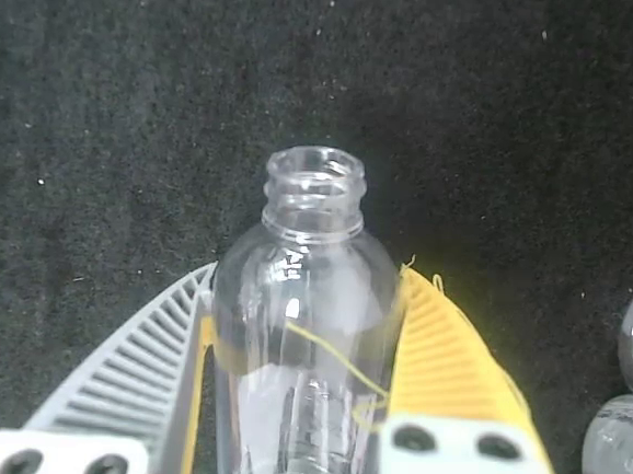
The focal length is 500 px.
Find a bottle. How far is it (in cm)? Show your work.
Location: (309, 314)
Endpoints: (214, 313), (401, 313)
Size in the image = 401 − 214 = 187 px
Physical size ≈ 4.1 cm
Distance from the camera = focal length × physical size / size in the image = 500 × 4.1 / 187 = 11.0 cm
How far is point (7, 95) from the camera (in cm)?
12.2
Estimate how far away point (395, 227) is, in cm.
13.4
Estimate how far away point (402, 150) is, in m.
0.13
